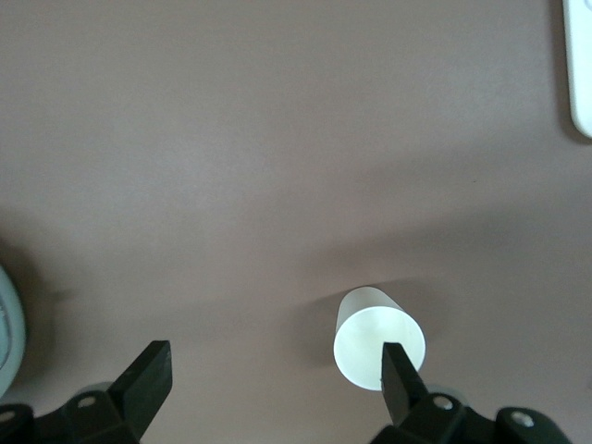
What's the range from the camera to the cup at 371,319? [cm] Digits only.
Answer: 30.2
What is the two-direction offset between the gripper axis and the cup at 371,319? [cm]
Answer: right by 7.1, down by 2.9
